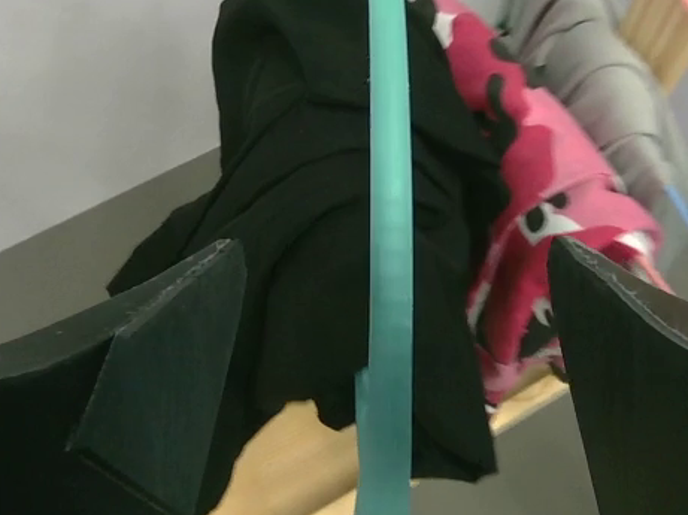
### Determine whether the black garment seen at (x=288, y=50) is down or up from the pink patterned cloth seen at (x=564, y=187) in the image.
Up

### With the black garment seen at (x=288, y=50) as reference, answer right or left: where is the pink patterned cloth seen at (x=564, y=187) in the image?
Right

### Hey, if I nudge the gripper 54 millimeters forward, are the fingertips going to end up short of the pink patterned cloth seen at (x=564, y=187)?
Yes

